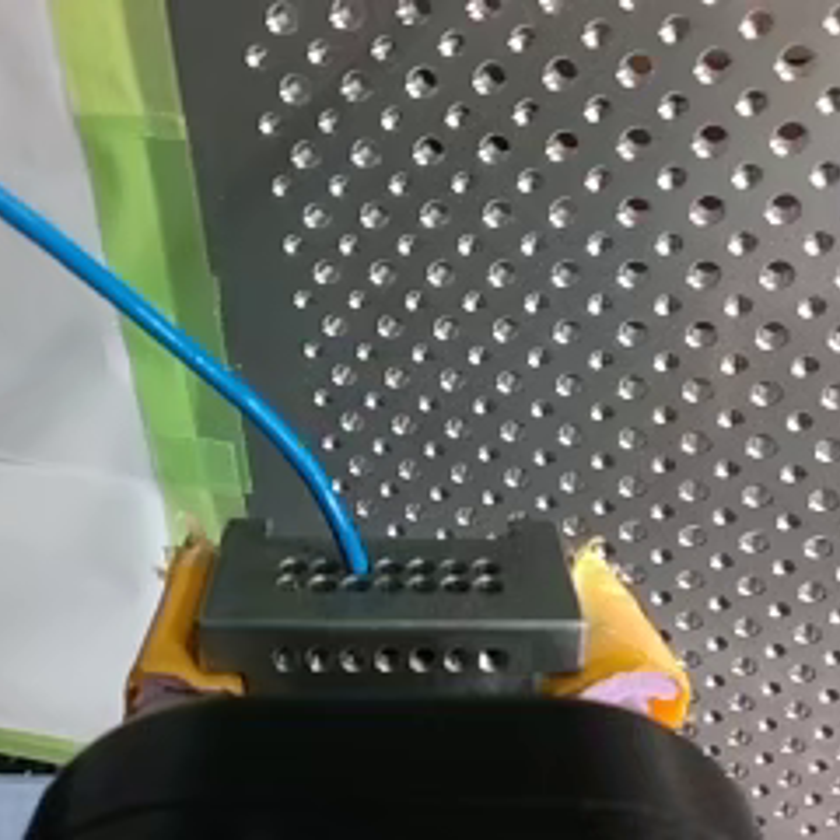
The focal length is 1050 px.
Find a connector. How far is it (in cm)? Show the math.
Position in the image: (390, 607)
Opposite edges: (201, 607), (579, 607)
Size in pixels = 579 − 201 = 378 px
True size ≈ 4.1 cm
Depth = focal length × true size ÷ size in pixels = 1050 × 4.1 ÷ 378 = 11.4 cm
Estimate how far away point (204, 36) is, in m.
0.318
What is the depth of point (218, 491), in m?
0.428
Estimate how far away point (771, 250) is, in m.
0.303
